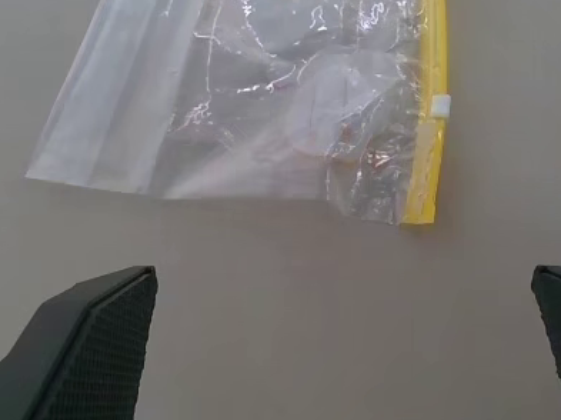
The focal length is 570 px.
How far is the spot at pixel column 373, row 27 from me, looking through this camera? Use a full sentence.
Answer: The spot at pixel column 373, row 27 has a depth from the camera of 23.7 cm.
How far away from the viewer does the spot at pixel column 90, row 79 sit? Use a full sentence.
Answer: In this image, the depth of the spot at pixel column 90, row 79 is roughly 22.1 cm.
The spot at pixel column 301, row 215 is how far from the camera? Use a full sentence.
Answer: Looking through the camera, the spot at pixel column 301, row 215 is about 18.3 cm away.
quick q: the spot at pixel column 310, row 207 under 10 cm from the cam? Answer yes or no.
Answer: no
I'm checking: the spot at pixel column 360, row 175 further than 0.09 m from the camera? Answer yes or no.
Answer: yes
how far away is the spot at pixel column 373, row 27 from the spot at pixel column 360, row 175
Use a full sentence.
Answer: A straight line from the spot at pixel column 360, row 175 to the spot at pixel column 373, row 27 would be 7.8 cm long.
